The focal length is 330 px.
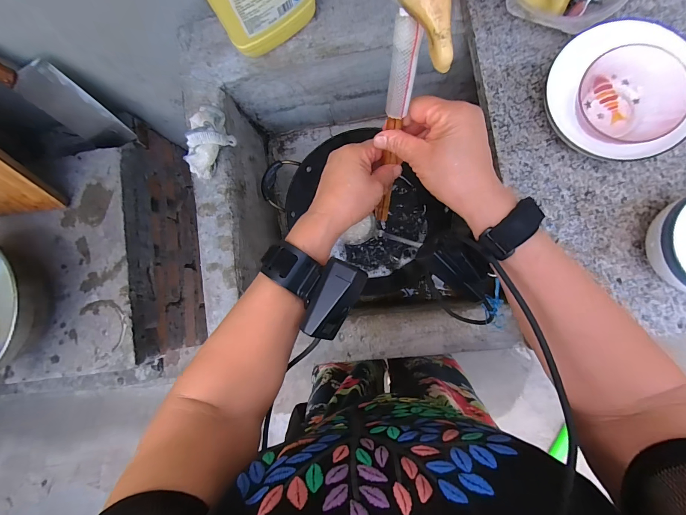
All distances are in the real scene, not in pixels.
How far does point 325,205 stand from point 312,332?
116 mm

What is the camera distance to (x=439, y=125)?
26.4 cm

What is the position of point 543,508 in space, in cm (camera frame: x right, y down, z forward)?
(10.7, 13.5, 17.6)

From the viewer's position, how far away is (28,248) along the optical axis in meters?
0.712

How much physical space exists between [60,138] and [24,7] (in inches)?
13.08

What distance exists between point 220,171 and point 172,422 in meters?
0.423

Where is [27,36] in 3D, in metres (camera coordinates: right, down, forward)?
(-0.557, -0.391, 0.575)

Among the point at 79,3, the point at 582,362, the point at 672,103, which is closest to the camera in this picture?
the point at 582,362

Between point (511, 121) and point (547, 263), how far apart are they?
303 millimetres

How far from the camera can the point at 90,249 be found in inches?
27.35

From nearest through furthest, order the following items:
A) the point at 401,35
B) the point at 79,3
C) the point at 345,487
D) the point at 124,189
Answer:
the point at 345,487, the point at 401,35, the point at 79,3, the point at 124,189

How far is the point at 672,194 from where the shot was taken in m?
0.430

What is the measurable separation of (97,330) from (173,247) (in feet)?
0.899

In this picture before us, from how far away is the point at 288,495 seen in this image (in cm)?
18.2

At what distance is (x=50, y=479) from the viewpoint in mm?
1299

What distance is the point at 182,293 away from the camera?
886mm

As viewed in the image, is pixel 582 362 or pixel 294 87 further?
pixel 294 87

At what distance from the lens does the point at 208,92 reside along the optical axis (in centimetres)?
56.1

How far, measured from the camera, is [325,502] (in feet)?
0.599

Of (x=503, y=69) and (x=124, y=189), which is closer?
(x=503, y=69)

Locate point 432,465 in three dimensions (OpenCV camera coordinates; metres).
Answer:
(0.056, 0.130, 0.205)

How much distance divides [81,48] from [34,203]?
0.329 metres

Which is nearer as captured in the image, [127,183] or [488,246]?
[488,246]
